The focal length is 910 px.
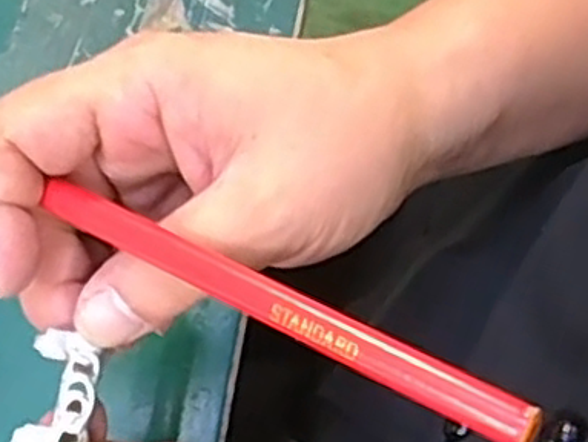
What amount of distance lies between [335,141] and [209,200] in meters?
0.032

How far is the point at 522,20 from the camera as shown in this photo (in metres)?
0.250

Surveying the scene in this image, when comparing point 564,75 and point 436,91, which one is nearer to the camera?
point 436,91

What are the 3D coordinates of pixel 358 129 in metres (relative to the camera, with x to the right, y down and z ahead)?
(0.015, -0.022, 0.215)

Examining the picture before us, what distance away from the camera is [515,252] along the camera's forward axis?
0.888 feet

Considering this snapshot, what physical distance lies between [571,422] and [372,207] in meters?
0.066

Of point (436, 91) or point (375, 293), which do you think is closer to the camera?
point (436, 91)

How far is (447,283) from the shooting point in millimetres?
301

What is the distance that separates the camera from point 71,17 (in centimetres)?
32.5

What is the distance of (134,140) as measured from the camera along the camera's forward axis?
0.216 metres

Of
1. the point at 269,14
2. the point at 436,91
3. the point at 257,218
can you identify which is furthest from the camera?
the point at 269,14

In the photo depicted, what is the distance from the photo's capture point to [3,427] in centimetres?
29.0

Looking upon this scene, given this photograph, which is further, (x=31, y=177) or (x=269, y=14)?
(x=269, y=14)

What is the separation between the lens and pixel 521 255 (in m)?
0.265

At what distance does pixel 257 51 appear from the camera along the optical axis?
21.9 cm

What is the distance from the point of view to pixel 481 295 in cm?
27.1

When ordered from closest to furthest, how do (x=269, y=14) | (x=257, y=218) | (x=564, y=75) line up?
(x=257, y=218), (x=564, y=75), (x=269, y=14)

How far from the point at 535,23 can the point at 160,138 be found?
11.0 cm

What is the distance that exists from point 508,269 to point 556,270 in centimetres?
3.2

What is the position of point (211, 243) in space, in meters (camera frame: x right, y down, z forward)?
(-0.019, 0.005, 0.209)

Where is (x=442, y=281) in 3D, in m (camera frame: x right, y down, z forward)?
(0.050, 0.020, 0.305)

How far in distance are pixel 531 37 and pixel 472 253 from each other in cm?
8.3
